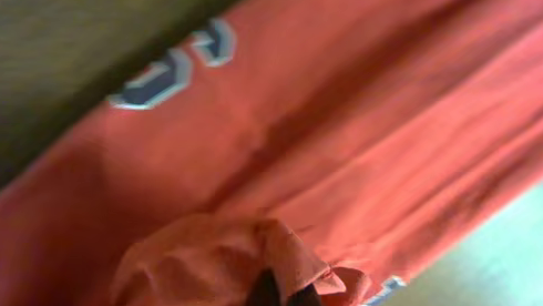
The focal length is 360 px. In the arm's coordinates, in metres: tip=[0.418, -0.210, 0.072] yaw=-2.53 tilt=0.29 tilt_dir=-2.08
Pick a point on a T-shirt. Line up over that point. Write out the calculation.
T-shirt: pixel (366, 106)
Going straight down, the gripper lands at: (240, 179)
Error right in the picture ~ 0.061 m
Error up in the picture ~ 0.031 m
Picture right, in the arm's axes = (cos(yaw), sin(yaw)) = (cos(-2.53), sin(-2.53)) = (-0.819, -0.574)
Picture up, in the arm's axes = (-sin(yaw), cos(yaw)) = (0.574, -0.819)
Move = error right * picture right + error up * picture up = 0.061 * (-0.819, -0.574) + 0.031 * (0.574, -0.819) = (-0.032, -0.060) m
New position = tip + move = (0.418, -0.210) + (-0.032, -0.060) = (0.386, -0.270) m
Length of the move = sqrt((-0.032)**2 + (-0.060)**2) = 0.068 m
Lined up to begin with (within 0.02 m)? 0.068 >= 0.02, so no
